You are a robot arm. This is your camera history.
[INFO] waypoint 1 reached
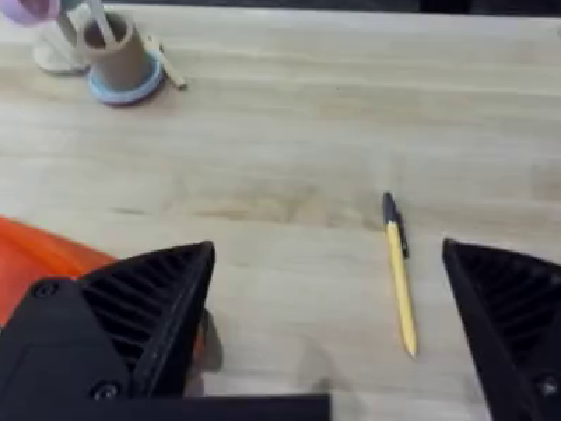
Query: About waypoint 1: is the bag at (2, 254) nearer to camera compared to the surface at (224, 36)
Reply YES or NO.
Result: YES
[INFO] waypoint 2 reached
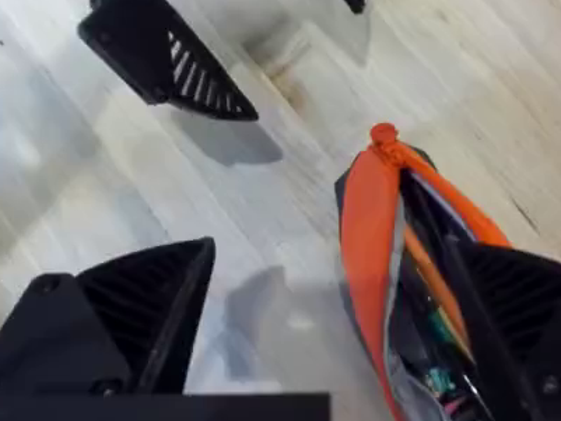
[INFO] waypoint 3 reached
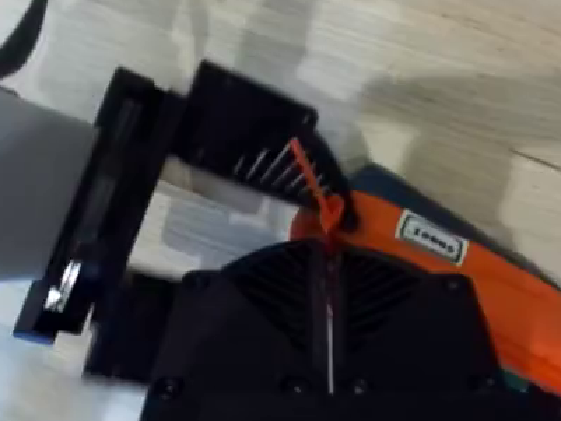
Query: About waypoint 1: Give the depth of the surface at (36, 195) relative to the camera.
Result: approximately 0.510 meters
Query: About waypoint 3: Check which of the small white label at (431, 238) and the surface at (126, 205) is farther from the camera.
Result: the small white label at (431, 238)
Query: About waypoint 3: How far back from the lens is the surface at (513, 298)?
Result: approximately 0.212 meters
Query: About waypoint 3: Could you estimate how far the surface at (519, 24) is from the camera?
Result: approximately 0.273 meters
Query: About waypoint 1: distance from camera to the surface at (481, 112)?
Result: approximately 0.505 meters
